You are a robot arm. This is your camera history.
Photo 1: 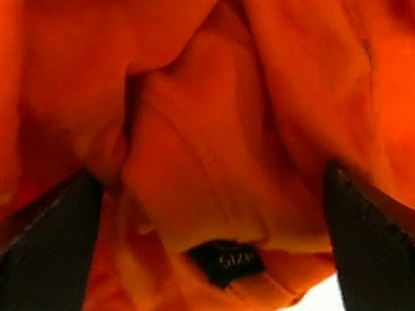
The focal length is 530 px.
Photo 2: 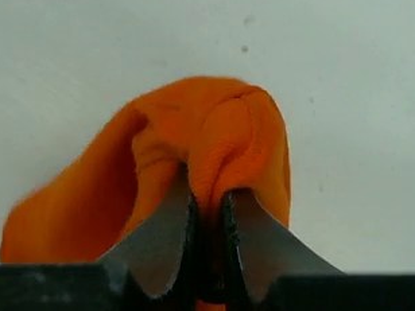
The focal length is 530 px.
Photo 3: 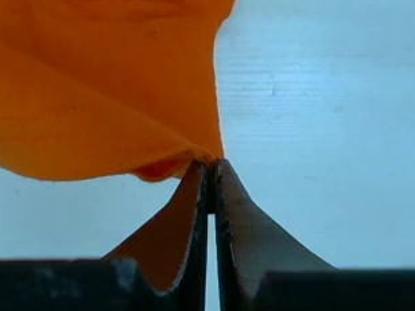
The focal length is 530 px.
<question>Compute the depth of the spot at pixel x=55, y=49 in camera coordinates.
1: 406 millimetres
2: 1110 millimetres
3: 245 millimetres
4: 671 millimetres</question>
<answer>3</answer>
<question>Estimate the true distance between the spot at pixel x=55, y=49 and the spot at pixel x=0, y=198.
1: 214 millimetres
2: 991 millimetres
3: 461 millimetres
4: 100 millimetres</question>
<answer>4</answer>
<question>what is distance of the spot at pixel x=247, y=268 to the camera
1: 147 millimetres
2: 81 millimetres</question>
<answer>2</answer>
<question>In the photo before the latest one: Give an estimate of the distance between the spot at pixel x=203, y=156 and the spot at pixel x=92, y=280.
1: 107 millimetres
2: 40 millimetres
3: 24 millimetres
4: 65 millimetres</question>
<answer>1</answer>
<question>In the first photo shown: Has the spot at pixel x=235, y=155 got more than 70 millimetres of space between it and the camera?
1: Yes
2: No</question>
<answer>1</answer>
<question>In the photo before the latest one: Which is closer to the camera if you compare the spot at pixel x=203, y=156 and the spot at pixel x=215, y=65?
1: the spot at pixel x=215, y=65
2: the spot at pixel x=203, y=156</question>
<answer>2</answer>
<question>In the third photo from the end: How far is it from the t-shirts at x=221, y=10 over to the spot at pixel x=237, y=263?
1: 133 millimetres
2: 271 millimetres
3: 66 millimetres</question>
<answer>3</answer>
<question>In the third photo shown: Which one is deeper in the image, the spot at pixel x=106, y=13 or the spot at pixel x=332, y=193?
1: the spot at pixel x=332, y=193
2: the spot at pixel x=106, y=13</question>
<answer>1</answer>
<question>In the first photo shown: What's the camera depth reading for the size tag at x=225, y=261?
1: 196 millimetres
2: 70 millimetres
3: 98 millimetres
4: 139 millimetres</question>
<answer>4</answer>
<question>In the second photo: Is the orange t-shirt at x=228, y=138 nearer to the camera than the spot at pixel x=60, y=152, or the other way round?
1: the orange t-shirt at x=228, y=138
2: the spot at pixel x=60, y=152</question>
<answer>1</answer>
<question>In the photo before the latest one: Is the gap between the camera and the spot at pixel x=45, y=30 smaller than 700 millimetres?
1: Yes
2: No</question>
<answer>1</answer>
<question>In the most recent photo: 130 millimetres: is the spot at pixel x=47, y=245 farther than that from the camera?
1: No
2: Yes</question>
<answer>2</answer>
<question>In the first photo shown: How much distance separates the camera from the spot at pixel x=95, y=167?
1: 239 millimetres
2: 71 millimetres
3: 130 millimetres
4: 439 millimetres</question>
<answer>3</answer>
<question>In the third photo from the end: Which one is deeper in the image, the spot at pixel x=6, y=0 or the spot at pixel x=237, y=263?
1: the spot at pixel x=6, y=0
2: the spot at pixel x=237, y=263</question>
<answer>2</answer>
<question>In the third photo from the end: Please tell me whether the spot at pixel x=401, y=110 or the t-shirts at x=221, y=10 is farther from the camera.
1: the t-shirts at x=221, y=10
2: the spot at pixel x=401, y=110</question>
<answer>2</answer>
